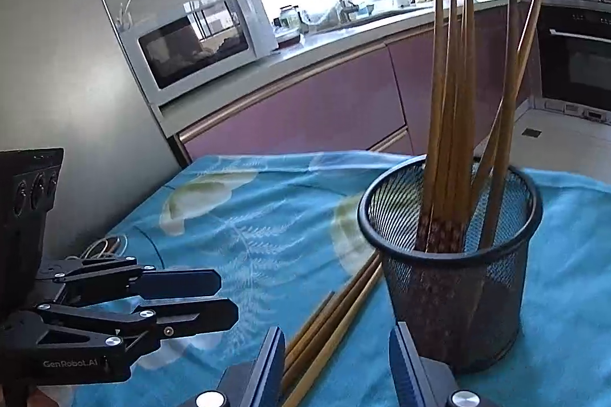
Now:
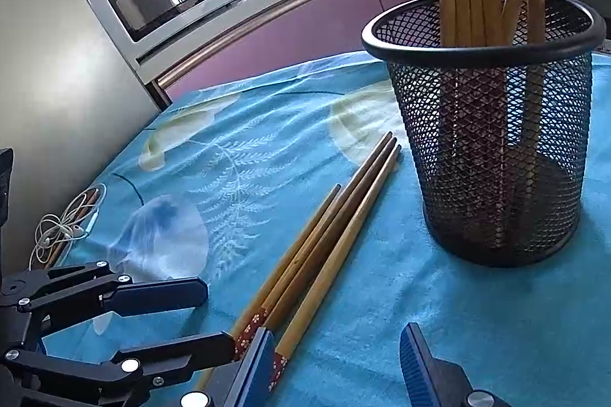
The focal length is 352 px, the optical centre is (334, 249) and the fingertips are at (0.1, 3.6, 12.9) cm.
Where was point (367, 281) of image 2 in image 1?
[347, 373]
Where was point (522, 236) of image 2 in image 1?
[462, 355]
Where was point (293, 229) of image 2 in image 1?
[295, 323]
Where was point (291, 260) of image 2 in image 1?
[292, 349]
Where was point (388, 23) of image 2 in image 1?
[380, 188]
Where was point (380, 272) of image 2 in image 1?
[356, 367]
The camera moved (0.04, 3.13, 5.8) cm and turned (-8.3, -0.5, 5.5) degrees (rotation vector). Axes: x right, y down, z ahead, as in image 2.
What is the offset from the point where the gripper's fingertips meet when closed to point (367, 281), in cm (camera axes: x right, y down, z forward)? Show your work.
Same point in image 1: (347, 373)
Lens distortion: too large to triangulate
Depth ≈ 16.4 cm
Right of the camera = (x - centre x) * depth / focal length = (367 - 334) * 16.4 / 352 = 1.5 cm
Down from the camera = (y - centre y) * depth / focal length = (281 - 249) * 16.4 / 352 = 1.5 cm
From the fingertips = (right, down, depth) - fingertips = (1.5, 1.5, 16.4) - (0.1, 3.6, 12.9) = (1.4, -2.1, 3.5) cm
Would the fingertips close on that exact spot? no
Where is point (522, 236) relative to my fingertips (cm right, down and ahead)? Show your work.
Same point in image 1: (462, 355)
Lens distortion: too large to triangulate
Depth ≈ 12.9 cm
Right of the camera ≈ 7.7 cm
Down from the camera ≈ -0.6 cm
From the fingertips = (right, down, depth) - fingertips = (7.7, -0.6, 12.9) - (0.1, 3.6, 12.9) = (7.6, -4.2, 0.0) cm
Would the fingertips close on that exact spot? no
